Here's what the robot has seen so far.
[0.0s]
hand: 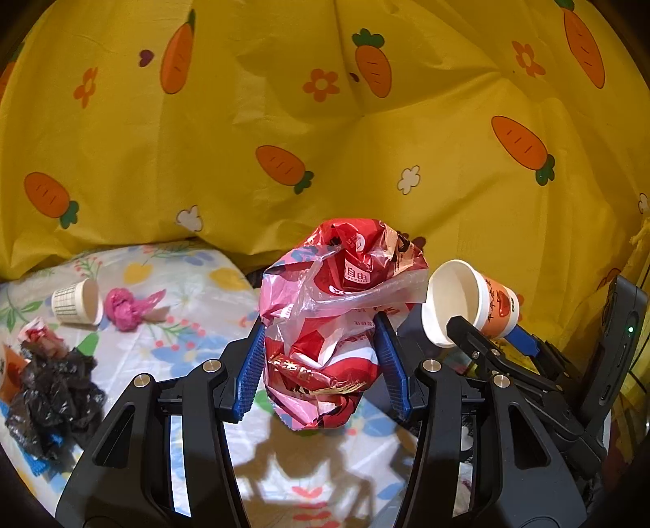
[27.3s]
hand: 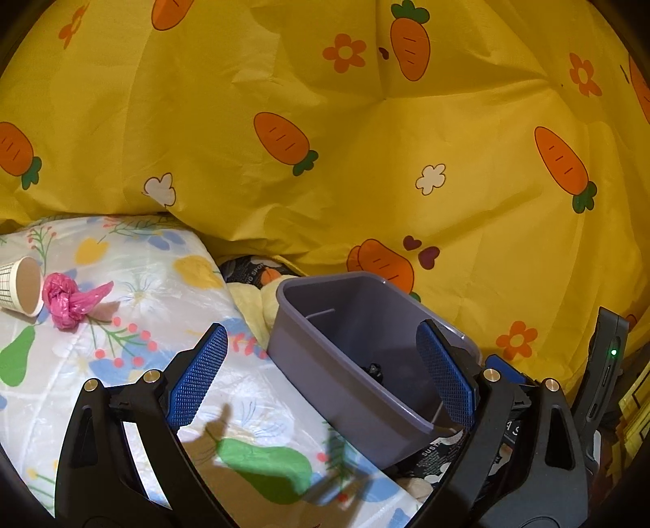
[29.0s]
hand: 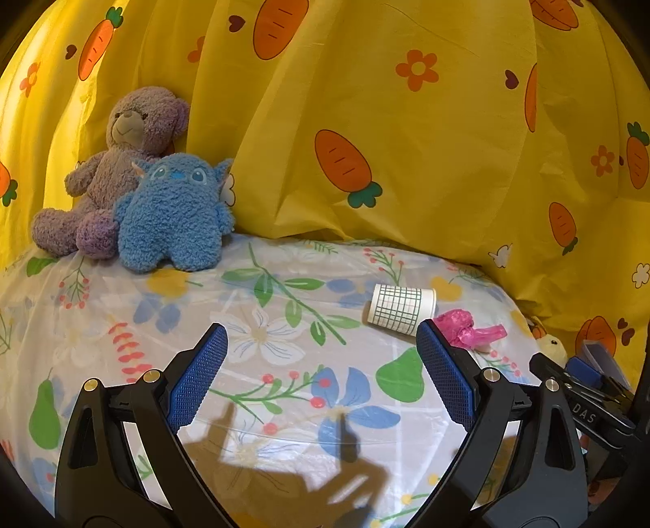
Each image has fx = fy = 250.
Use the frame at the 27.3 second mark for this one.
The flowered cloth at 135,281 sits 24.6cm from the camera.
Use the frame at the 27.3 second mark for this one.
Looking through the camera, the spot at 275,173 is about 47.7cm away.
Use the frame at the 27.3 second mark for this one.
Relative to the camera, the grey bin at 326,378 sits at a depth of 20.6cm.
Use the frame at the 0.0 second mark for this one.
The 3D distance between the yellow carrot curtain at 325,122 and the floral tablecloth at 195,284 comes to 46.3cm.
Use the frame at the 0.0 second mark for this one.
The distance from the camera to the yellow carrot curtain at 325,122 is 53.6cm.
